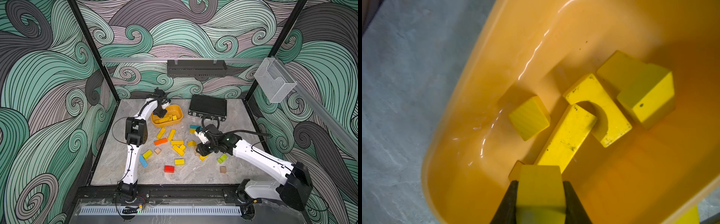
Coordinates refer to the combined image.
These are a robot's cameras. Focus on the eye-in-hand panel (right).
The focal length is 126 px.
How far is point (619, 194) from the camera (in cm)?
11.9
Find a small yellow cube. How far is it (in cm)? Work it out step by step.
Position in the image: (529, 118)
Endpoints: (521, 104), (539, 132)
Size in the image = √((539 - 521)² + (132 - 104)²) = 33 px
Real size ≈ 3.0 cm
Distance from the camera = focal length · real size / size in the image = 126 · 3.0 / 33 = 11.5 cm
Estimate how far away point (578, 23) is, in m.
0.121
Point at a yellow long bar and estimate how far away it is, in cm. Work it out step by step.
Position in the image: (567, 139)
Endpoints: (552, 132), (578, 148)
Size in the image = √((578 - 552)² + (148 - 132)²) = 31 px
Real size ≈ 3.0 cm
Distance from the camera = focal length · real size / size in the image = 126 · 3.0 / 31 = 12.2 cm
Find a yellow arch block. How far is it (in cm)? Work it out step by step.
Position in the image: (611, 116)
Endpoints: (576, 82), (618, 138)
Size in the image = √((618 - 576)² + (138 - 82)²) = 70 px
Real size ≈ 6.1 cm
Distance from the camera = focal length · real size / size in the image = 126 · 6.1 / 70 = 11.0 cm
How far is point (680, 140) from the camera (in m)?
0.099
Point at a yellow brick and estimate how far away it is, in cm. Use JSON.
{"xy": [648, 98], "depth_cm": 9.6}
